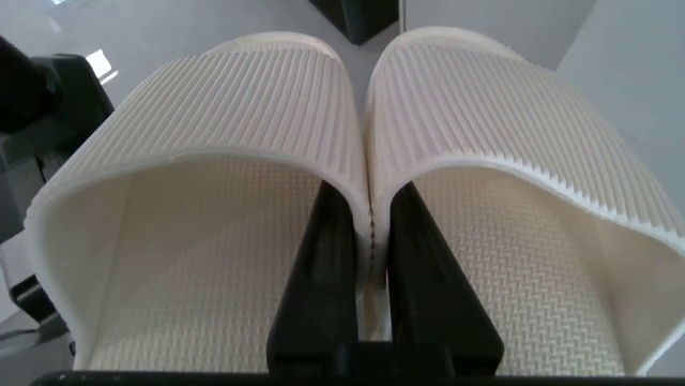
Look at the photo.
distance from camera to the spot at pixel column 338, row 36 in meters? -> 0.900 m.
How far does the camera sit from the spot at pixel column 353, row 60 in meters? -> 0.894 m.
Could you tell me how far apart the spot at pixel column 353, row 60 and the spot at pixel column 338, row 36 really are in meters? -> 0.074 m.
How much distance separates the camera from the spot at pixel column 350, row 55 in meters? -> 0.894 m.
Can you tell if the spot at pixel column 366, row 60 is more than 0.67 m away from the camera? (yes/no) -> Yes.
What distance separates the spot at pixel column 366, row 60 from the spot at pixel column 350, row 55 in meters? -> 0.043 m.
